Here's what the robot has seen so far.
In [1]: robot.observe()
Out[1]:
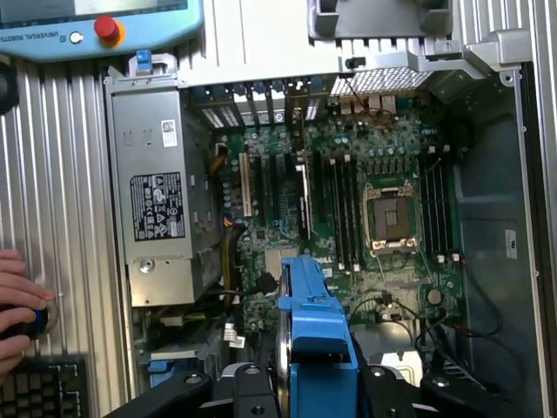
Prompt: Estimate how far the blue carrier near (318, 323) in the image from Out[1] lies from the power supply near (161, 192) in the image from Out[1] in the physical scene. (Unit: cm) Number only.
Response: 25.5

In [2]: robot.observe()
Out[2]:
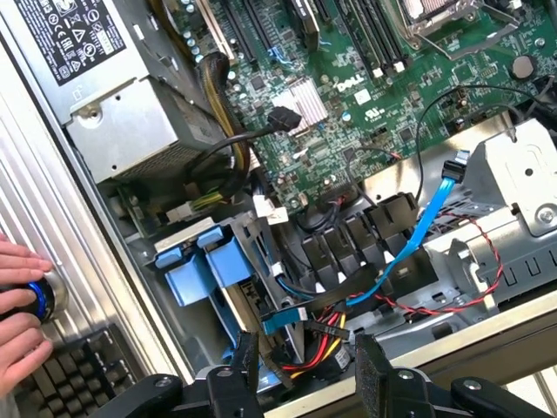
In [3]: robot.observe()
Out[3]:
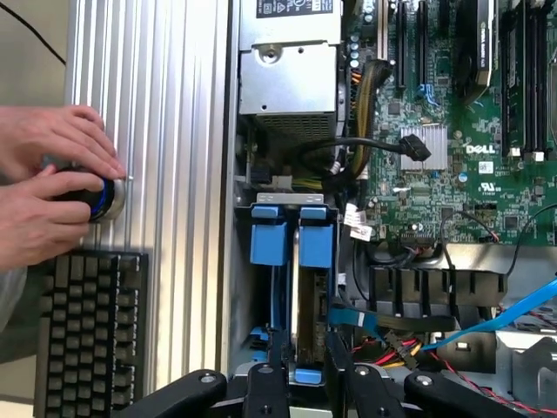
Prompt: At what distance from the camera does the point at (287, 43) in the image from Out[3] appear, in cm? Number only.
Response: 22.3

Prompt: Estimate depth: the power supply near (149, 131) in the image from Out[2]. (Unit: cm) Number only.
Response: 21.4

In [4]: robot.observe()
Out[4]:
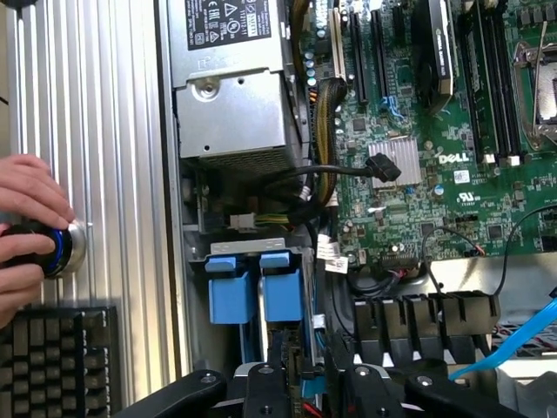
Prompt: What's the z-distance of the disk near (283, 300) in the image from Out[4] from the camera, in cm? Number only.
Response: 19.7

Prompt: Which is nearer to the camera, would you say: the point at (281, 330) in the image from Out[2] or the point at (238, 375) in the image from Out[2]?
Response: point at (238, 375) in the image from Out[2]

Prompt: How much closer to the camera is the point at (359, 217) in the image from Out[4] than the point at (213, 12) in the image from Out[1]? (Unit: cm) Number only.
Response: 16.7

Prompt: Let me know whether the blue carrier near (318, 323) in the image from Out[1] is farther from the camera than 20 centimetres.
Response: No.

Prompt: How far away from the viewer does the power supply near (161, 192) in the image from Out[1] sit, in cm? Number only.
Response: 33.3

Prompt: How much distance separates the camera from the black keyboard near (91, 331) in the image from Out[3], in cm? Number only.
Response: 38.4

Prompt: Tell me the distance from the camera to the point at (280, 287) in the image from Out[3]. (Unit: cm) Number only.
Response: 25.0

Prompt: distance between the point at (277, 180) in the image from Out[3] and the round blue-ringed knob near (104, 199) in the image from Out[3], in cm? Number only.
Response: 23.2

